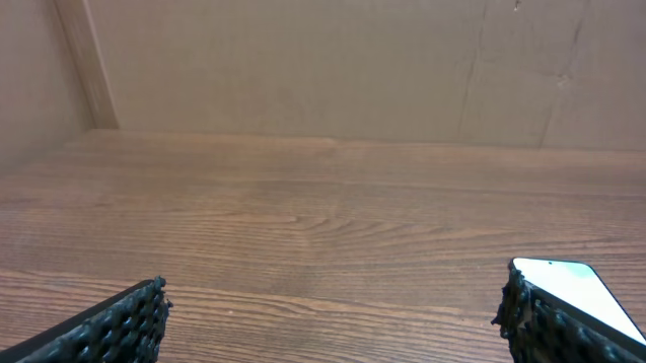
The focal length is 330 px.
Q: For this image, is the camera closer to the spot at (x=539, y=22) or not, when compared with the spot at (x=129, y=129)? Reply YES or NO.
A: YES
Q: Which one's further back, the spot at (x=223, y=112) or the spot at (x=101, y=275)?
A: The spot at (x=223, y=112)
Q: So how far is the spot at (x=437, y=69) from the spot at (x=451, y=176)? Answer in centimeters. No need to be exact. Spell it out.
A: Nineteen centimetres
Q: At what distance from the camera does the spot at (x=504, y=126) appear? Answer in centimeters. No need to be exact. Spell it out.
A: Fifty-eight centimetres
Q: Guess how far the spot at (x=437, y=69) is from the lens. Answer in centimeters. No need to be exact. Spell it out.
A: Fifty-five centimetres
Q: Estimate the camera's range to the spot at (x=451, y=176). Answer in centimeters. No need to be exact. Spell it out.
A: Forty-nine centimetres
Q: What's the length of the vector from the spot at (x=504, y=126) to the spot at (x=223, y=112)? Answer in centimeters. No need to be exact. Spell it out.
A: Fifty-one centimetres
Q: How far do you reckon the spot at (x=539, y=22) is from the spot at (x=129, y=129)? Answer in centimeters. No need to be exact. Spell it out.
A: Seventy-six centimetres
